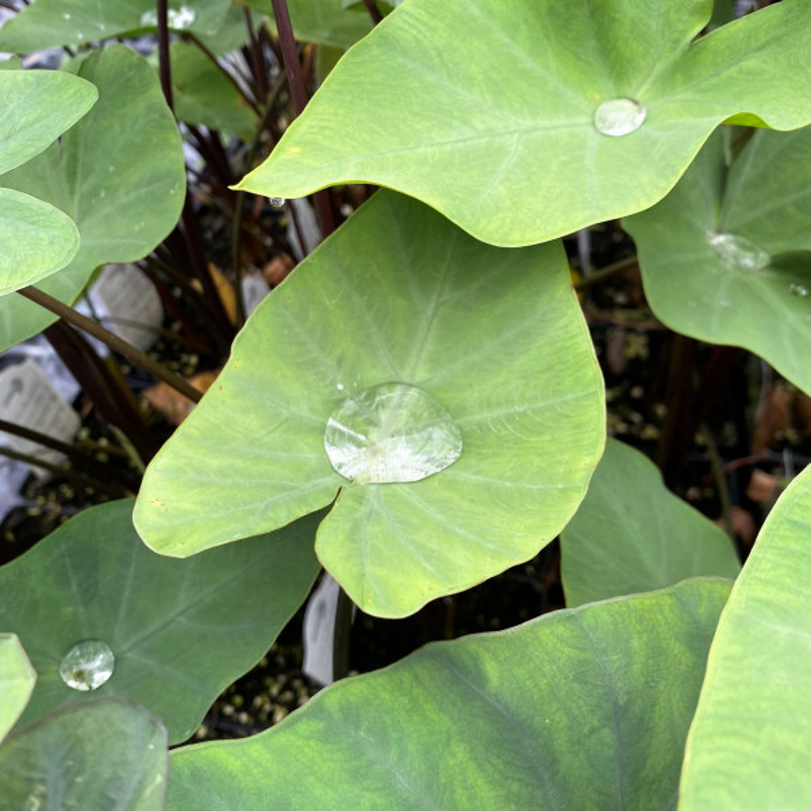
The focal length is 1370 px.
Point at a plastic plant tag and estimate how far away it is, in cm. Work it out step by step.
Location: (321, 630)
Endpoints: (316, 680), (325, 572)
Size in pixels = √((325 - 316)² + (680 - 572)²) = 108 px
Real size ≈ 5.2 cm
Distance = focal length × real size / size in pixels = 1370 × 5.2 / 108 = 66.0 cm
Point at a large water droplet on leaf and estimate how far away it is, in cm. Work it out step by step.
Location: (391, 435)
Endpoints: (325, 438), (458, 433)
Size in pixels = √((458 - 325)² + (438 - 433)²) = 133 px
Real size ≈ 5.5 cm
Distance = focal length × real size / size in pixels = 1370 × 5.5 / 133 = 56.7 cm
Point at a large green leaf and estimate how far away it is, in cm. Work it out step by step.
Location: (488, 722)
Endpoints: (172, 795), (703, 669)
Size in pixels = √((703 - 172)² + (795 - 669)²) = 546 px
Real size ≈ 19.4 cm
Distance = focal length × real size / size in pixels = 1370 × 19.4 / 546 = 48.7 cm
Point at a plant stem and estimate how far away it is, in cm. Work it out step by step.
Location: (111, 341)
Endpoints: (23, 288), (200, 396)
Size in pixels = √((200 - 23)² + (396 - 288)²) = 207 px
Real size ≈ 8.8 cm
Distance = focal length × real size / size in pixels = 1370 × 8.8 / 207 = 58.2 cm
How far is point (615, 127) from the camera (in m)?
0.569
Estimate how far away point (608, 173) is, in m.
0.544
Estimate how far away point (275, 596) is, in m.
0.581
